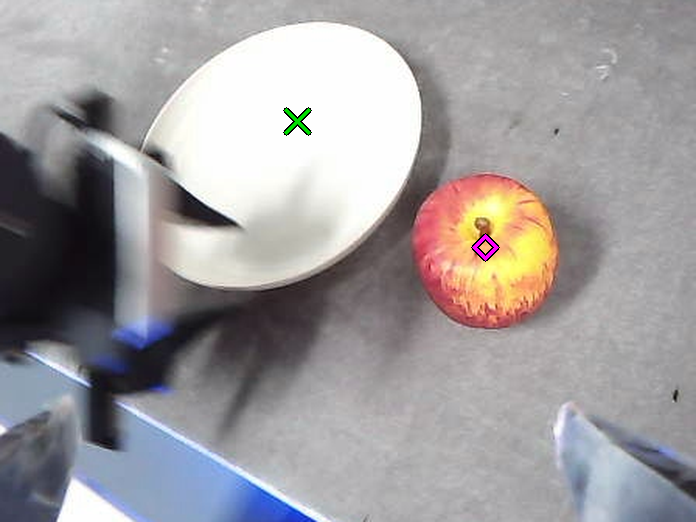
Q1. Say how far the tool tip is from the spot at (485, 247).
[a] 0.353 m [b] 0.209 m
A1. b

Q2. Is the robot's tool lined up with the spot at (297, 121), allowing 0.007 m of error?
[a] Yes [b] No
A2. b

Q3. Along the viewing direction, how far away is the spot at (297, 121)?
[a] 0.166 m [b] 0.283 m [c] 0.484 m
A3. c

